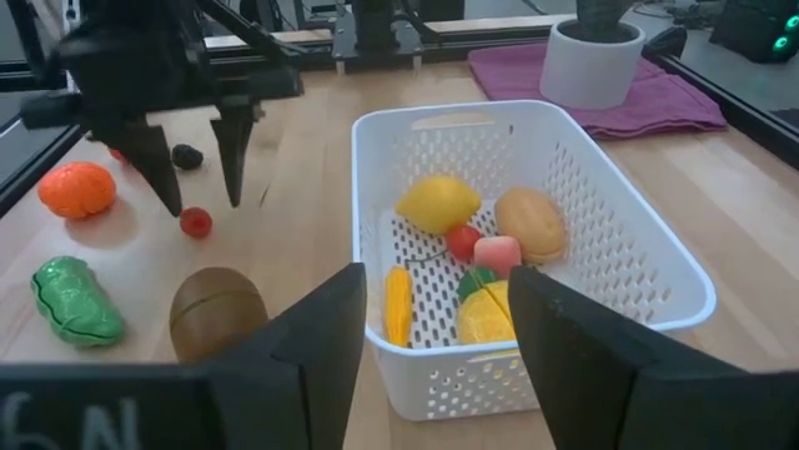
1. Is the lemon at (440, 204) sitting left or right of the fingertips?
right
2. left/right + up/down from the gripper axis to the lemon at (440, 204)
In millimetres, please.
right by 19; down by 36
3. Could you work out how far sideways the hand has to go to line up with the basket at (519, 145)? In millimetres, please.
right by 82
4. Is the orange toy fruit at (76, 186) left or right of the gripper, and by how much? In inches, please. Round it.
left by 11
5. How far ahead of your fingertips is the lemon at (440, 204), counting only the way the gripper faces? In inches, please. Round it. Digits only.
7
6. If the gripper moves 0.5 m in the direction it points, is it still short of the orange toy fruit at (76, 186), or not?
Nope
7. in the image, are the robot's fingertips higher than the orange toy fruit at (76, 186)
Nope
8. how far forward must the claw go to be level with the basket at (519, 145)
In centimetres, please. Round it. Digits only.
22
